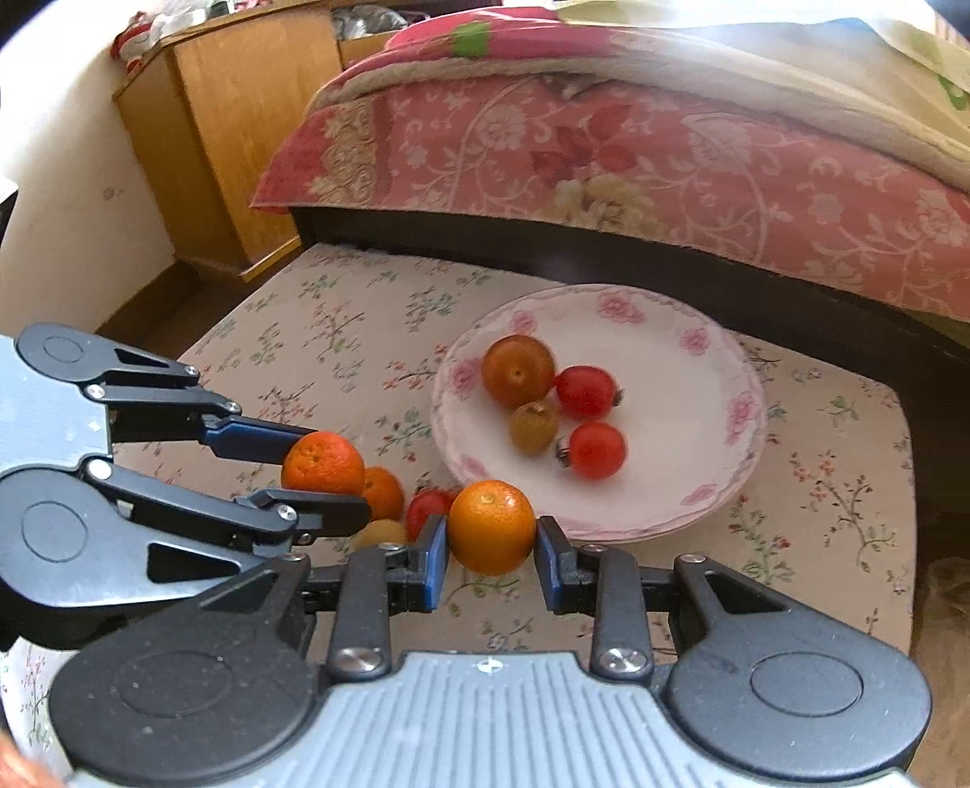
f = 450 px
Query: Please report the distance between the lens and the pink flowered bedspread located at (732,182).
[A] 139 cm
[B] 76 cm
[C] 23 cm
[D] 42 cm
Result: C
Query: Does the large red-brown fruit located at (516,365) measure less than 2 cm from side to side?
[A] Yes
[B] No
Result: B
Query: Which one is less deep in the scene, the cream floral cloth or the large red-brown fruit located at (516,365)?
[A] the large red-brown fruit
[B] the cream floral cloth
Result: A
